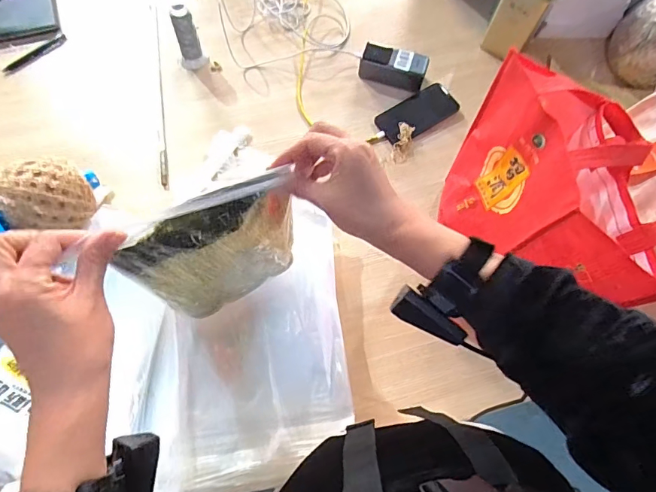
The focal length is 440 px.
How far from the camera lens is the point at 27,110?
33.03 inches

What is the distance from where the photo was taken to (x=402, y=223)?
0.39 m

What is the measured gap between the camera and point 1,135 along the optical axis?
0.81m

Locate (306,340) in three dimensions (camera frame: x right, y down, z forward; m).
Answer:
(-0.031, 0.137, 0.630)

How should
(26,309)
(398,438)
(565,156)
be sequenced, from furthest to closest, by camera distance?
(565,156)
(398,438)
(26,309)

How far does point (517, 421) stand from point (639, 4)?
2.836 ft

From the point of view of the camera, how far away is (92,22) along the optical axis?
0.90 m

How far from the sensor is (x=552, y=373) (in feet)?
1.10

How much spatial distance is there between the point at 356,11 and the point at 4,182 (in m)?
0.76

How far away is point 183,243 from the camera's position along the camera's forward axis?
15.64 inches

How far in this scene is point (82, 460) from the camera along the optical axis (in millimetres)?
292

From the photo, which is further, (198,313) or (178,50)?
(178,50)

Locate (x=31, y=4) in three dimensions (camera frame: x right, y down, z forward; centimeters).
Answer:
(-61.6, -50.0, 90.3)

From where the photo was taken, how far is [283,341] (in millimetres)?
623

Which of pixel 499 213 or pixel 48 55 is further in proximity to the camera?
pixel 48 55

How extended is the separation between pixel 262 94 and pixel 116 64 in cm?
30.1

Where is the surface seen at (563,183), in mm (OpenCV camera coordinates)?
(269, -71, 498)

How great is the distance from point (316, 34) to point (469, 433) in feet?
2.72

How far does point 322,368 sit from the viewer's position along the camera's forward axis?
620 millimetres

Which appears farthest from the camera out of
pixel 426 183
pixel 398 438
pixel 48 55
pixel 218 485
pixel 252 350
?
pixel 48 55

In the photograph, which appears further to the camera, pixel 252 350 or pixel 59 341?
pixel 252 350

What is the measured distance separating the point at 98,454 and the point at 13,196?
492 millimetres

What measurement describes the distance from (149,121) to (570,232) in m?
0.74
